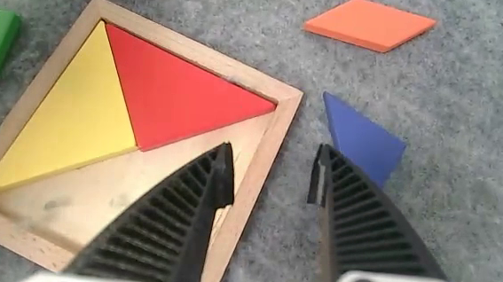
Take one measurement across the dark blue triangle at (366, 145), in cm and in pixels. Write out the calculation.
Real size ≈ 4.0 cm
Edge pixels: (328, 119), (396, 167)
Apparent size = √((396 - 328)² + (167 - 119)²) = 83 px
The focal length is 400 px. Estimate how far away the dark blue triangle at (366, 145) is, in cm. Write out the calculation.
Depth = focal length · real size / apparent size = 400 · 4.0 / 83 = 19.3 cm
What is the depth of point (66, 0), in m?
0.224
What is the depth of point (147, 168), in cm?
19.7
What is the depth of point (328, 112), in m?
0.209
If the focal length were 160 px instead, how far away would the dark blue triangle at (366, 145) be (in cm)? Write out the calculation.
Depth = focal length · real size / apparent size = 160 · 4.0 / 83 = 7.7 cm
